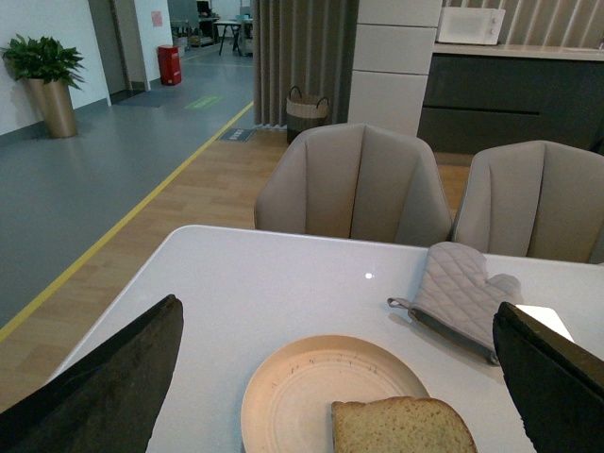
distance camera point (256, 230)
A rough figure will do.

From the lens, point (256, 230) is about 84cm away.

Let me know the depth of point (245, 420). A rough figure will do.

The scene depth at point (245, 420) is 41cm.

I'd like the distance from the camera to point (99, 321). A rough figure will do.

The estimated depth of point (99, 321) from the camera is 58cm.

Depth reading at point (285, 283)? A rough figure will do.

Point (285, 283) is at a depth of 67cm.

How far does point (163, 338) lie from the point of view of this shot? A rough figure will do.

The camera is separated from point (163, 338) by 9cm.

depth check: point (305, 248) beyond point (226, 409)? Yes or no?

yes

What's the 3D distance point (285, 283) to point (245, 420)? A rough figure will do.

The actual distance between point (285, 283) and point (245, 420) is close to 28cm.

